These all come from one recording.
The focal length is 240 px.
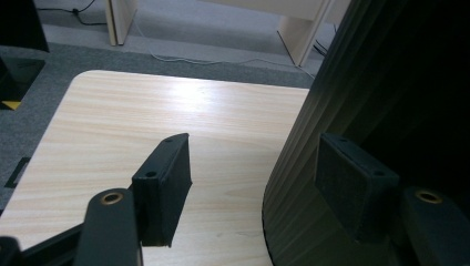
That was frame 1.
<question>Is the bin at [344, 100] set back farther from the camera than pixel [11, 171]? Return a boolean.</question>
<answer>False</answer>
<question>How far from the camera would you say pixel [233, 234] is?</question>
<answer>19.5 cm</answer>
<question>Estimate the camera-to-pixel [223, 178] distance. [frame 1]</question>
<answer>22.8 cm</answer>
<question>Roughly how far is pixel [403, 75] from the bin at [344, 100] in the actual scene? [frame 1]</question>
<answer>2.6 cm</answer>
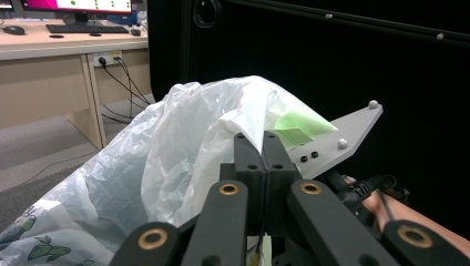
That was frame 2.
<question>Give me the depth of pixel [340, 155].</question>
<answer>14.8 cm</answer>
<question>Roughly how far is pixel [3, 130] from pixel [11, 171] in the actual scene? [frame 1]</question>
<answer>20.2 cm</answer>
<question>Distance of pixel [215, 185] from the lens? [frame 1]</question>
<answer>22.0 cm</answer>
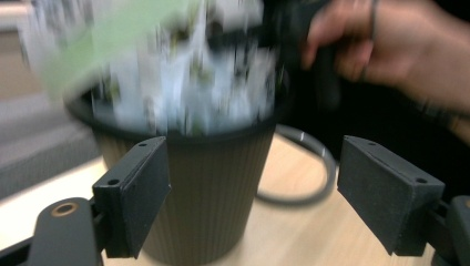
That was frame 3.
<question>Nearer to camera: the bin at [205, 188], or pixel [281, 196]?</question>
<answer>The bin at [205, 188]</answer>
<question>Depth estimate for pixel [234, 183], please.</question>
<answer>27.0 cm</answer>
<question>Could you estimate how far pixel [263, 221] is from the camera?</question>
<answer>44.1 cm</answer>
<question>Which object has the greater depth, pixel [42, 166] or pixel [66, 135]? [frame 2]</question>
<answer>Pixel [66, 135]</answer>
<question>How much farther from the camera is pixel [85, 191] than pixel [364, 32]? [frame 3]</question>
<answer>22.8 cm</answer>
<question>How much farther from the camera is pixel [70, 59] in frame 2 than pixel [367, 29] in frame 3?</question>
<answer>109.7 cm</answer>
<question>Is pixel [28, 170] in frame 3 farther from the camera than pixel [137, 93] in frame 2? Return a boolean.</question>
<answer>False</answer>
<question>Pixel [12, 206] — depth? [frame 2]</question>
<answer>121.5 cm</answer>
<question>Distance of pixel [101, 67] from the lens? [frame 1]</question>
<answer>125.0 cm</answer>
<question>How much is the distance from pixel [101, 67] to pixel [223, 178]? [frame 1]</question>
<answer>129.2 cm</answer>
